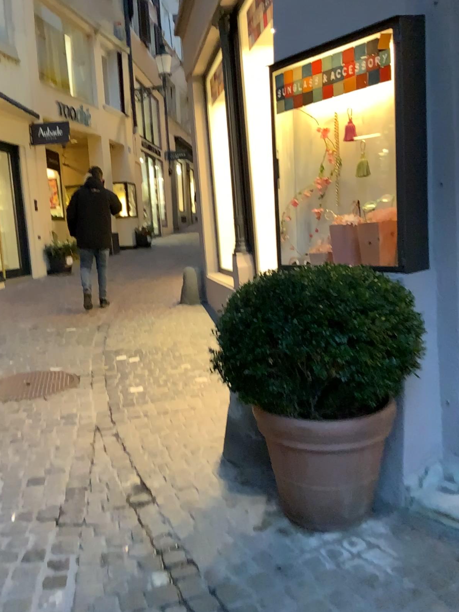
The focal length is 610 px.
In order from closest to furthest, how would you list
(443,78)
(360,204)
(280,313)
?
(280,313), (443,78), (360,204)

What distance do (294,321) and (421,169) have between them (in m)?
0.85

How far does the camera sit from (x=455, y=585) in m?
2.01

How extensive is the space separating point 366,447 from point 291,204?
4.38 feet

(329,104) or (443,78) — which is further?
(329,104)

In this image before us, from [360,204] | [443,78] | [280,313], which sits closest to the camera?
[280,313]

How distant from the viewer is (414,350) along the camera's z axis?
229 centimetres

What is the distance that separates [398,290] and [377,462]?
2.20 ft

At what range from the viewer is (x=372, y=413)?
2280mm

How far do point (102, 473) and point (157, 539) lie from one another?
2.28ft

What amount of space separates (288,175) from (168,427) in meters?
1.56

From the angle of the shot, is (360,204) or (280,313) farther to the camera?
(360,204)

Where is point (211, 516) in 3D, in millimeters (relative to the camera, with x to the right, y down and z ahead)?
(-73, 861, 2492)

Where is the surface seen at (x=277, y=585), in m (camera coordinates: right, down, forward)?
(0.16, 0.92, 2.03)

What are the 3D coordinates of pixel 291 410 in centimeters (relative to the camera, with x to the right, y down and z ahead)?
(23, 38, 225)

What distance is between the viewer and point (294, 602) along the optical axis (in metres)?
1.94

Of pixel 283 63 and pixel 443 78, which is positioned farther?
pixel 283 63

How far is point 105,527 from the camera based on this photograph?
8.00 feet

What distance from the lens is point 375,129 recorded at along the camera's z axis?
259 cm

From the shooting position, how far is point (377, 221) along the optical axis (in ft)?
8.42

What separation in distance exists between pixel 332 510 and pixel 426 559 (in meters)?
0.36

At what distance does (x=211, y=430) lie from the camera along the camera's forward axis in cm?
340

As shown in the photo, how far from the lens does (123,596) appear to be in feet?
6.55
